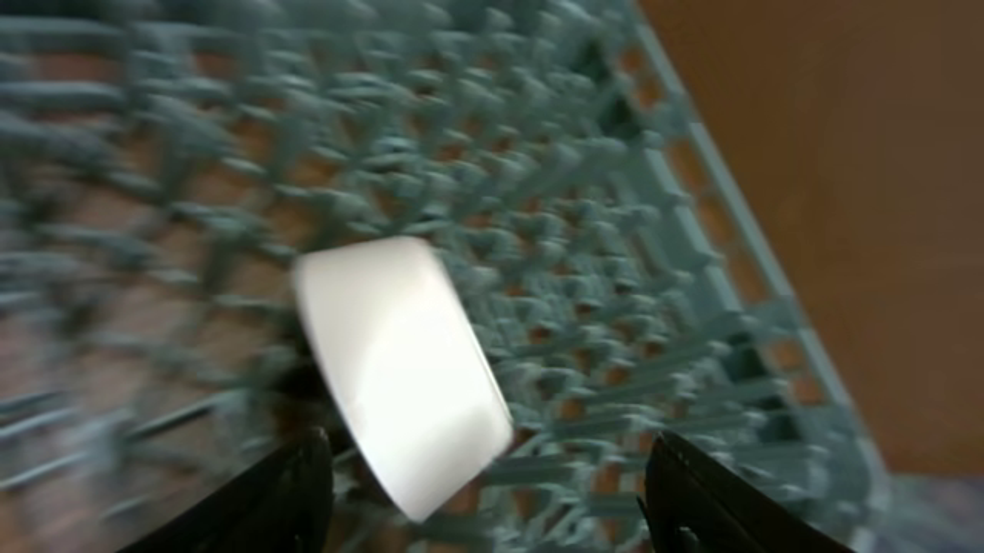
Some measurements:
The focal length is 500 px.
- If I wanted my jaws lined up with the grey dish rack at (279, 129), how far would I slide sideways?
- 4.9 inches left
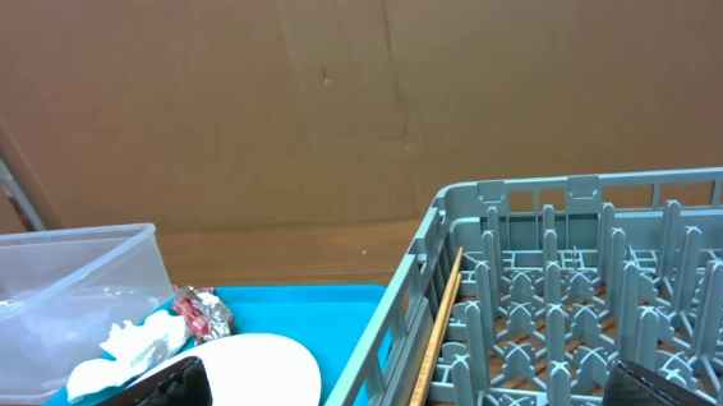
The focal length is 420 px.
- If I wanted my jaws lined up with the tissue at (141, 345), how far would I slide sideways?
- 10.0 inches left
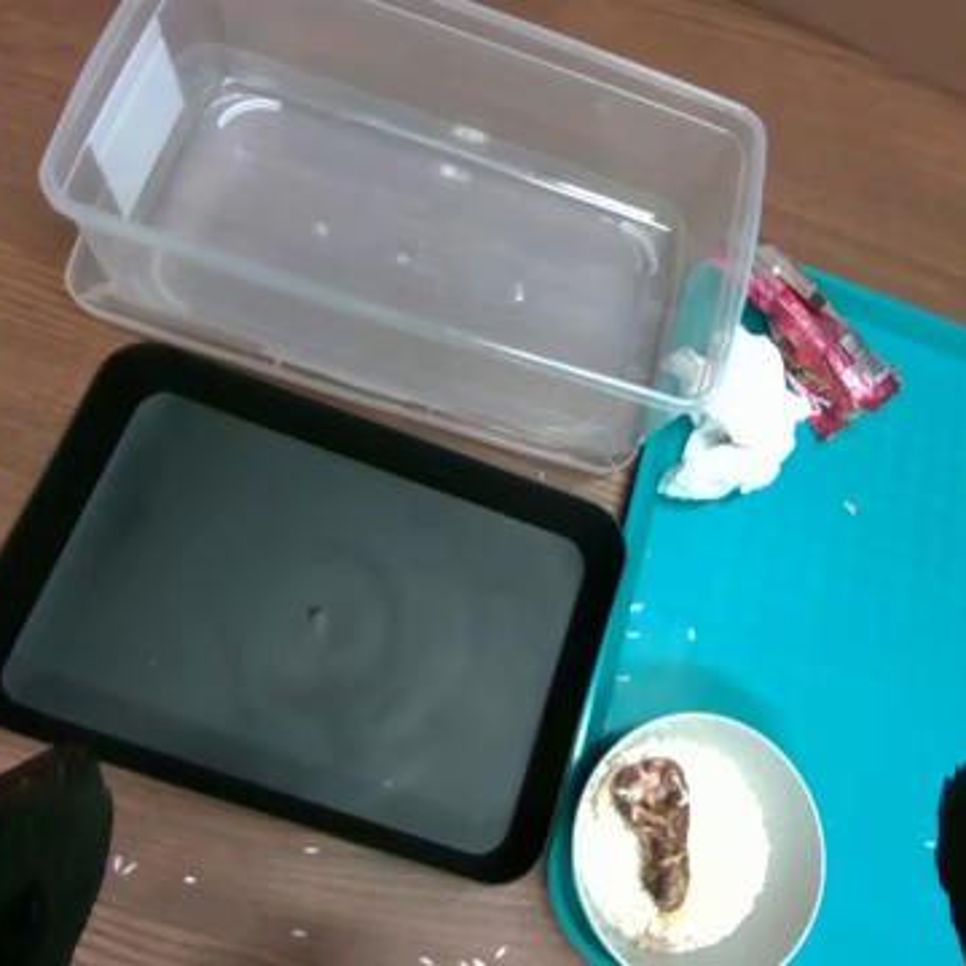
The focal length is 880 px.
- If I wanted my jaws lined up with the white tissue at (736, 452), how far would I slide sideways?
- 4.5 inches right
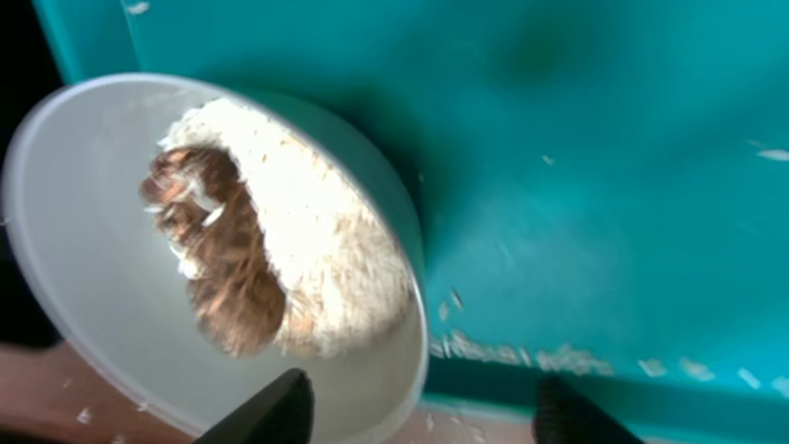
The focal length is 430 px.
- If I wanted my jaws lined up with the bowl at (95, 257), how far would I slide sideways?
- 4.0 inches left
